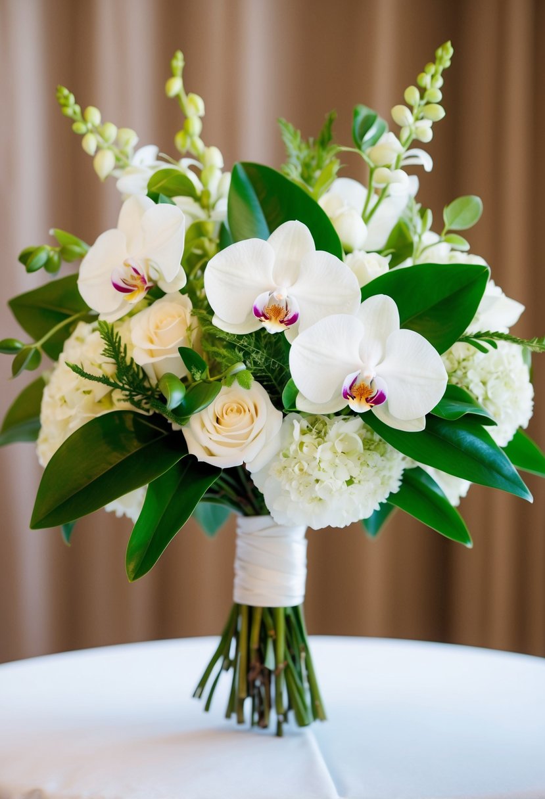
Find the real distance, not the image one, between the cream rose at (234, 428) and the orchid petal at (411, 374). 111 mm
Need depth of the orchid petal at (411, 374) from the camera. 705 mm
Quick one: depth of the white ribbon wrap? 836 mm
